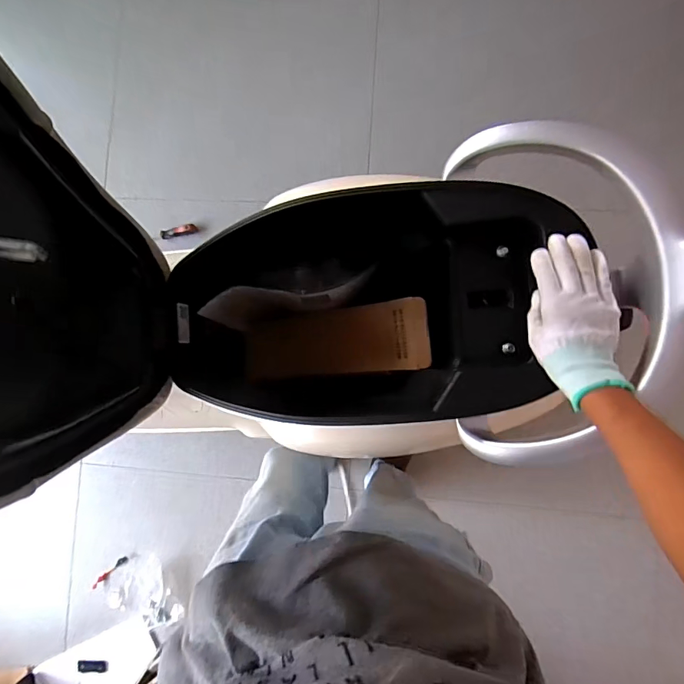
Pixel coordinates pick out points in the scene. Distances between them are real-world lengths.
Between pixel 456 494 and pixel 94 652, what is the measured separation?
1194mm

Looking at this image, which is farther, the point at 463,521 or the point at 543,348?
the point at 463,521

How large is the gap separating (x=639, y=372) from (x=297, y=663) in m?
0.414

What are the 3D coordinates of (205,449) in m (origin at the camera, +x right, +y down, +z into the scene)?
(-0.410, 0.322, 1.331)

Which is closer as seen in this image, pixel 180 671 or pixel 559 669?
pixel 180 671

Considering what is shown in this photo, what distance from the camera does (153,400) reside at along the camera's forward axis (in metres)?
0.640

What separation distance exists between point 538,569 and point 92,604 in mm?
1284

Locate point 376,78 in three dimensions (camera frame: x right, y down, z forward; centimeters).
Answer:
(10.9, -84.2, 141.2)

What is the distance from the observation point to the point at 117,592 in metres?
1.315

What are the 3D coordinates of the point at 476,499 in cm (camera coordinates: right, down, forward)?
(36.3, 42.7, 119.8)

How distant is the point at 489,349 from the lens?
0.540m

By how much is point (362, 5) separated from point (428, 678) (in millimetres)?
1593

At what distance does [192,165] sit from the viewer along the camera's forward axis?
58.10 inches

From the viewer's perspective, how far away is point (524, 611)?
1.136 m

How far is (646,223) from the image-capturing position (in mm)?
443

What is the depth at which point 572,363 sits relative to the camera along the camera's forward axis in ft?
1.404

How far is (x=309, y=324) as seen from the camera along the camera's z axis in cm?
74.9

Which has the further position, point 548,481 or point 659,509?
point 548,481

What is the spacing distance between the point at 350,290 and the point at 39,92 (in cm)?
114.1

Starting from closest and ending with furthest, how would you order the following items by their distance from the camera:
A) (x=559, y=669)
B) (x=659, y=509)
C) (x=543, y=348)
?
(x=659, y=509) → (x=543, y=348) → (x=559, y=669)

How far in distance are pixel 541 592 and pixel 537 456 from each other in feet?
2.805

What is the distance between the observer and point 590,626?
3.396ft

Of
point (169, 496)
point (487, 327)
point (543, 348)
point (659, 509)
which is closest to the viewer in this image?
point (659, 509)
